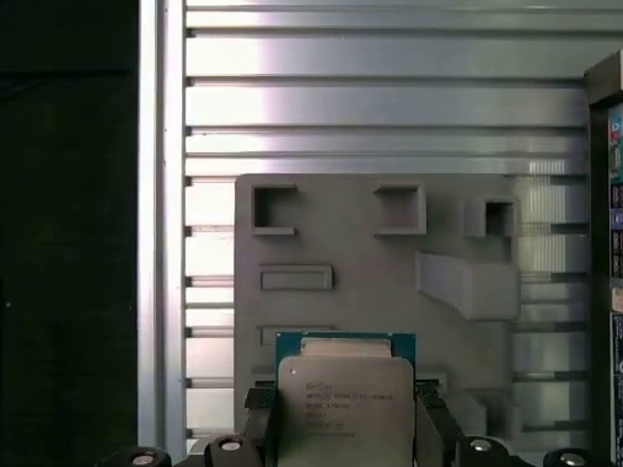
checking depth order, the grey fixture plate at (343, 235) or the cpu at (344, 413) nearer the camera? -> cpu
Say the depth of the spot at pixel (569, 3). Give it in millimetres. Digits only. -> 391
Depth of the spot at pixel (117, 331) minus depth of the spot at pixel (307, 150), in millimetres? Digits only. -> 832
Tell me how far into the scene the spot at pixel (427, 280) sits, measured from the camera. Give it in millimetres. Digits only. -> 359
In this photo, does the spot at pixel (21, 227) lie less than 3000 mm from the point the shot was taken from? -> Yep.
